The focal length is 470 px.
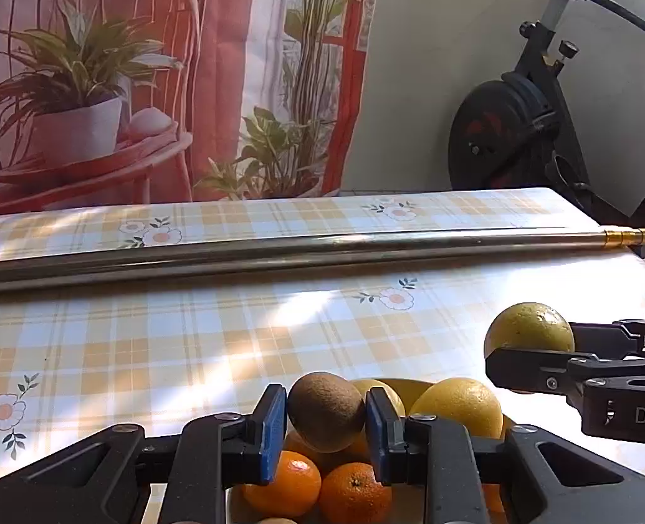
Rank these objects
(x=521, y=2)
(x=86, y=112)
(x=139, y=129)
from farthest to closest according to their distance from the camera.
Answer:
1. (x=521, y=2)
2. (x=139, y=129)
3. (x=86, y=112)

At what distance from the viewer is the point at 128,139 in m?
0.65

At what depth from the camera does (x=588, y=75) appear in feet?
3.93

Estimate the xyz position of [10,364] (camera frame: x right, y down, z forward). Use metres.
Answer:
(-0.224, 0.071, 0.275)

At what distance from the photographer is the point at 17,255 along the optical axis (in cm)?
37.9

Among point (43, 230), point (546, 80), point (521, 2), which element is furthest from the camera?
point (521, 2)

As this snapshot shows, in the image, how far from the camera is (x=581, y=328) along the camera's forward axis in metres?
0.21

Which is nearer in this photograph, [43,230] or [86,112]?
[43,230]

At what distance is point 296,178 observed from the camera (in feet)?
3.40

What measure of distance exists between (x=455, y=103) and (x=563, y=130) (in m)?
0.54

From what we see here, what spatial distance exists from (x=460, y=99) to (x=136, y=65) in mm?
1238

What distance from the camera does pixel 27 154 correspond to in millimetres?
532

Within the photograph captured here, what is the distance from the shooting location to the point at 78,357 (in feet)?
0.96

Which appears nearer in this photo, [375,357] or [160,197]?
[375,357]

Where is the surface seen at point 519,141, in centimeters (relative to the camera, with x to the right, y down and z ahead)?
(54.3, -34.0, 118.3)

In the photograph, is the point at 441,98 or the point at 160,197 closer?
the point at 160,197

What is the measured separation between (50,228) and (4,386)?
0.21 meters

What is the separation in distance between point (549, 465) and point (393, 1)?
1.50m

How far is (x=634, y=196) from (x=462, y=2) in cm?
83.2

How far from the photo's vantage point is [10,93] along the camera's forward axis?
1.537ft

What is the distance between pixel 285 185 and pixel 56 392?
0.80 metres

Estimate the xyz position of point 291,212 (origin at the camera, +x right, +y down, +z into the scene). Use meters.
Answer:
(-0.034, -0.054, 0.508)

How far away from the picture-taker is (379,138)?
1534 mm
